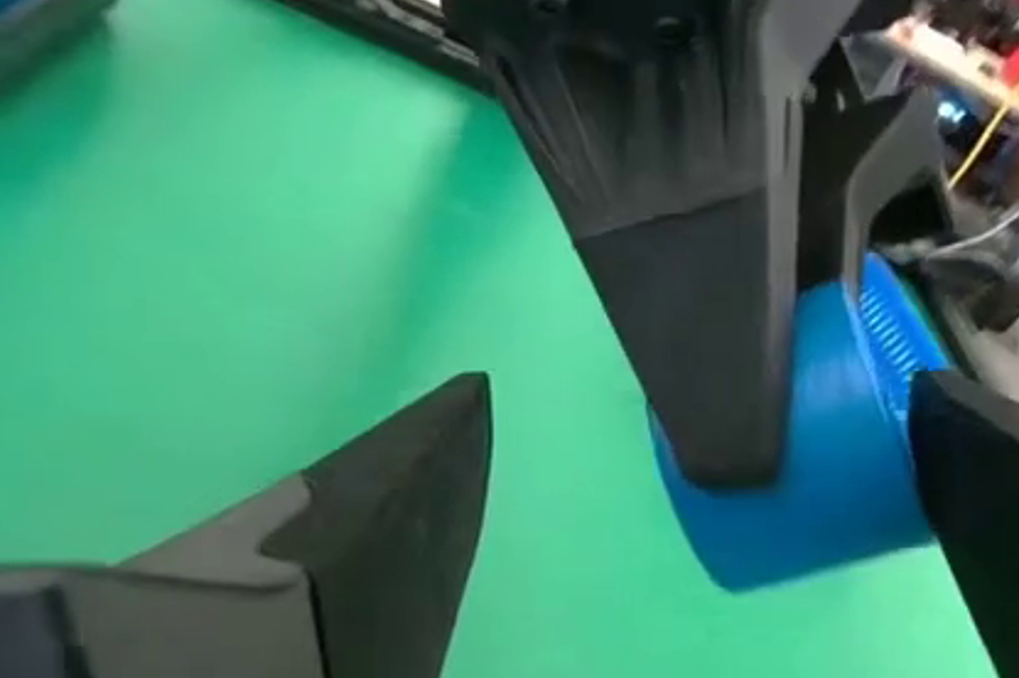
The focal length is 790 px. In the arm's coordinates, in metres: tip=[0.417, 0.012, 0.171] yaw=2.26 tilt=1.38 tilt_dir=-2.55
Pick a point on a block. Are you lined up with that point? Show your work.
Block: pixel (821, 436)
Going straight down, the gripper lands at: (694, 398)
Offset right in the picture ≈ 0.014 m
Offset up in the picture ≈ -0.006 m
Picture right, in the arm's axes = (cos(yaw), sin(yaw)) = (cos(2.26), sin(2.26)) = (-0.636, 0.772)
Picture up, in the arm's axes = (-sin(yaw), cos(yaw)) = (-0.772, -0.636)
Move = offset right × picture right + offset up × picture up = 0.014 × (-0.636, 0.772) + (-0.006) × (-0.772, -0.636) = (-0.004, 0.015) m
Goal = tip + move = (0.417, 0.012) + (-0.004, 0.015) = (0.413, 0.027) m
Length of the move = √((-0.004)² + 0.015²) = 0.016 m
Lined up (within 0.02 m)? 0.016 < 0.02, so yes
